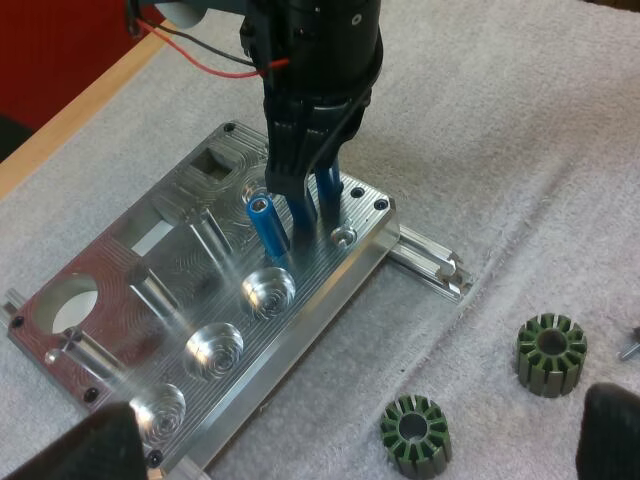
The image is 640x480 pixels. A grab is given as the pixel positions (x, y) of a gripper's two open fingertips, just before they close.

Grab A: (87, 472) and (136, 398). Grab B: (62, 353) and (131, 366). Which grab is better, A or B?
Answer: B

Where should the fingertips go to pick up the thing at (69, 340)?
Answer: [[73, 384], [117, 336]]

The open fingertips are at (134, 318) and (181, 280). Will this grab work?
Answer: Yes

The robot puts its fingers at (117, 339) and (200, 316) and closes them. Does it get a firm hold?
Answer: No

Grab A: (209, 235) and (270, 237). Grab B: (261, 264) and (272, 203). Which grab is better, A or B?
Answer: B

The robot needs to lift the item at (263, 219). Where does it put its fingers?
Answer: [[245, 245], [298, 220]]

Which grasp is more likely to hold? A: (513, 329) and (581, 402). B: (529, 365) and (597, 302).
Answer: A

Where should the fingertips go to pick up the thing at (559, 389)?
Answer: [[498, 350], [600, 375]]

